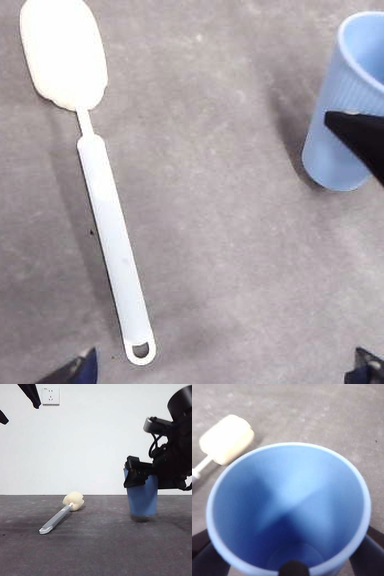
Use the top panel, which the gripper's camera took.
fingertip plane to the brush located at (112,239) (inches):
8.2
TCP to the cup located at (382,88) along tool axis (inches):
8.2
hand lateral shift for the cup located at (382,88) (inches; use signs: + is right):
3.8
